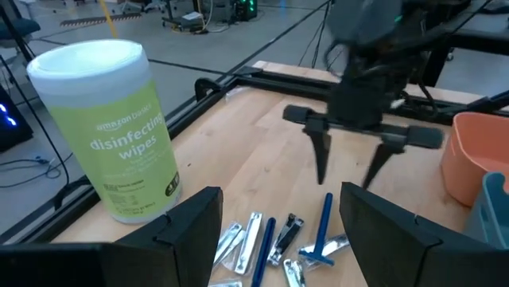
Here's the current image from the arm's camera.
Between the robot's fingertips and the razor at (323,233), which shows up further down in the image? The razor at (323,233) is further down in the image.
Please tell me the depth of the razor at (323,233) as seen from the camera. Close to 322 mm.
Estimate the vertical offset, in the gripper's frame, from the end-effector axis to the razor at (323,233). The gripper should go 158 mm down.
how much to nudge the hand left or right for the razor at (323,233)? Best guess: 73 mm right.
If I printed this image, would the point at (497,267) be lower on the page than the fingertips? Yes.
